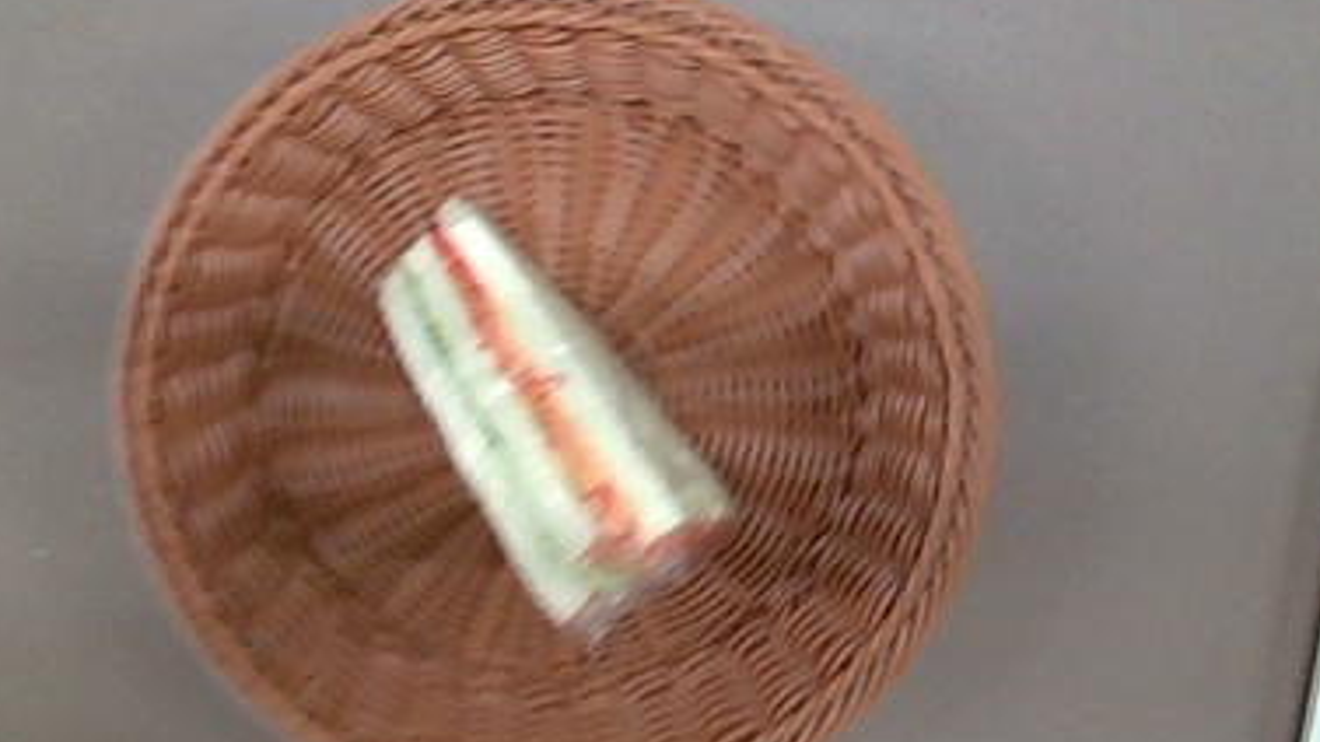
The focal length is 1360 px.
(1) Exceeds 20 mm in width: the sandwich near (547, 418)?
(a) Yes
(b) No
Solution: (a)
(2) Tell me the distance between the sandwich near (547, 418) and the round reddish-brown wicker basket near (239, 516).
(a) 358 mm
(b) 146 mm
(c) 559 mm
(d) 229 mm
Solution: (b)
